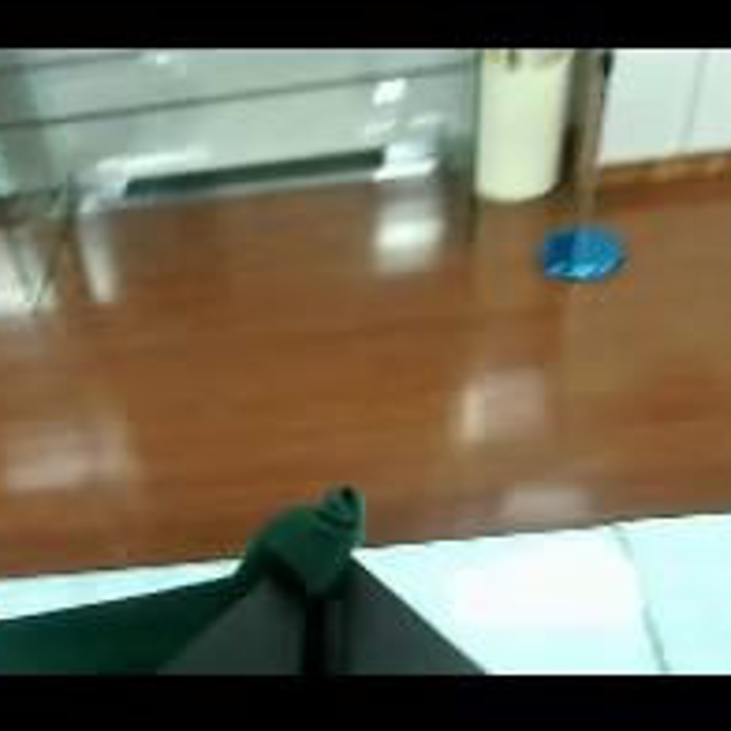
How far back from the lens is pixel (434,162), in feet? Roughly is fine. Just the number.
6
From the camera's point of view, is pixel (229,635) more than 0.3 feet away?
yes
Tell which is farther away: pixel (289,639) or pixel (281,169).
pixel (281,169)
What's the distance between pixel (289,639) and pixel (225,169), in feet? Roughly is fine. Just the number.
6
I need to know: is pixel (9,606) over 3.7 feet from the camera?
no
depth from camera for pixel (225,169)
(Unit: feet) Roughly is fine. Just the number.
6
